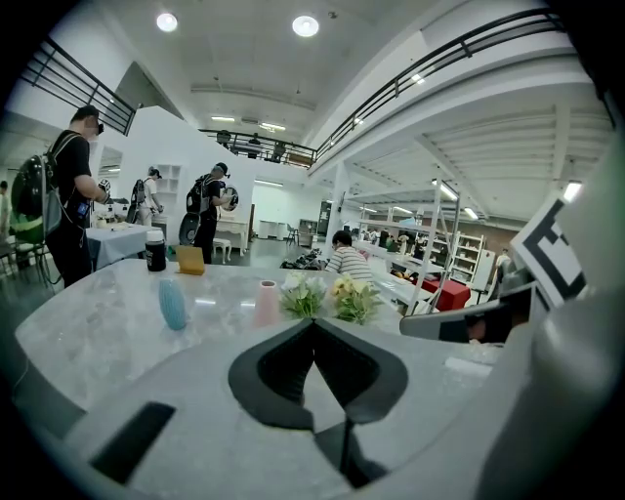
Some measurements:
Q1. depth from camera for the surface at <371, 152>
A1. 236.0 cm

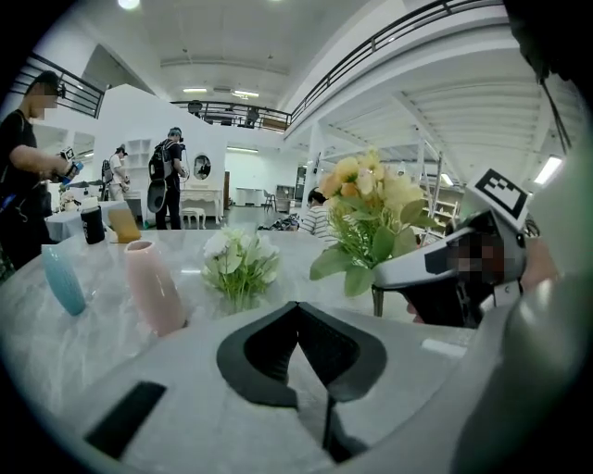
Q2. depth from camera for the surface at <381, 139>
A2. 291.1 cm

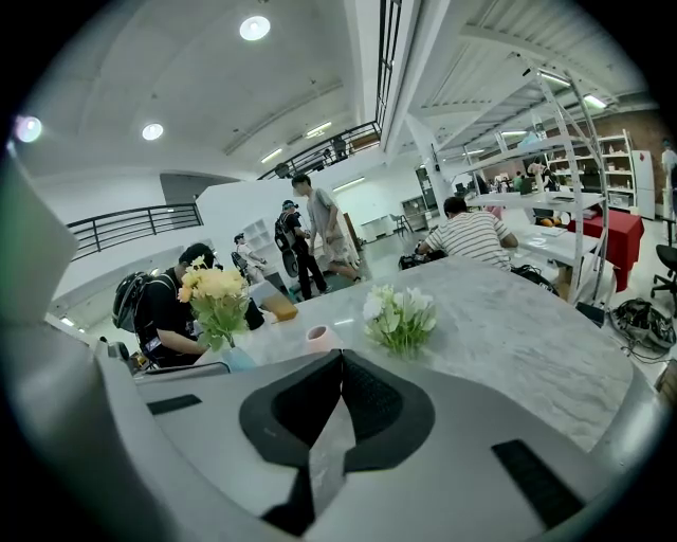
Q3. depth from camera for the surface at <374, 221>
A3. 509.9 cm

